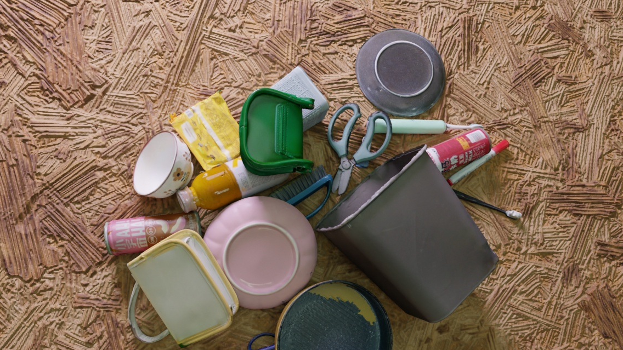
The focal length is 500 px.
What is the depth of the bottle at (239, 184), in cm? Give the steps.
Edge pixels: (184, 212), (287, 173)
Actual size across the line of sight ≈ 18.3 cm
Size in pixels = √((287 - 184)² + (212 - 173)²) = 110 px
Depth = focal length · actual size / size in pixels = 500 · 18.3 / 110 = 83.2 cm
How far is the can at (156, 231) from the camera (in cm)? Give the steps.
Edge pixels: (104, 239), (201, 227)
Actual size across the line of sight ≈ 15.8 cm
Size in pixels = √((201 - 104)² + (239 - 227)²) = 98 px
Depth = focal length · actual size / size in pixels = 500 · 15.8 / 98 = 80.6 cm
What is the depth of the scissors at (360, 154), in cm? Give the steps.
Edge pixels: (392, 127), (332, 189)
Actual size across the line of sight ≈ 15.5 cm
Size in pixels = √((392 - 332)² + (189 - 127)²) = 86 px
Depth = focal length · actual size / size in pixels = 500 · 15.5 / 86 = 90.1 cm
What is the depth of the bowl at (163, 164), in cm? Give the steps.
Edge pixels: (163, 131), (163, 198)
Actual size across the line of sight ≈ 11.0 cm
Size in pixels = 198 - 131 = 67 px
Depth = focal length · actual size / size in pixels = 500 · 11.0 / 67 = 82.1 cm
